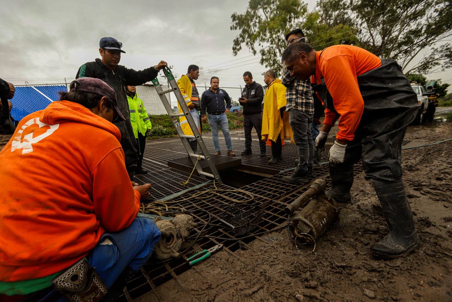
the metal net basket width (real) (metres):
0.28
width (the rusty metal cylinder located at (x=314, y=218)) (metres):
0.18
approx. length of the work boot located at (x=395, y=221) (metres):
0.40
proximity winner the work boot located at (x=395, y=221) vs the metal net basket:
work boot
